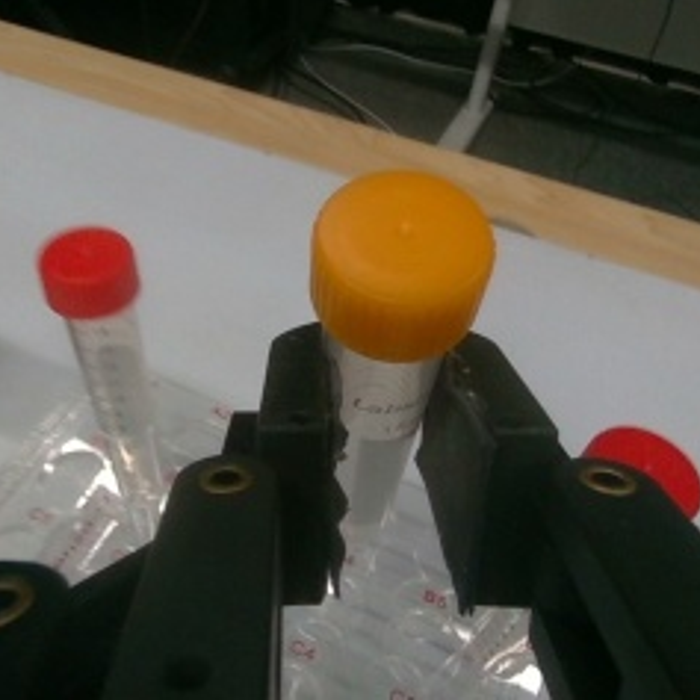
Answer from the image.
**To get the orange-capped tube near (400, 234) sliding toward the red cap near (87, 267), which side of it do I hit, left or right, camera view?**
Right

**To bring the red cap near (87, 267) toward the orange-capped tube, should the gripper drag it leftward in the image?**
No

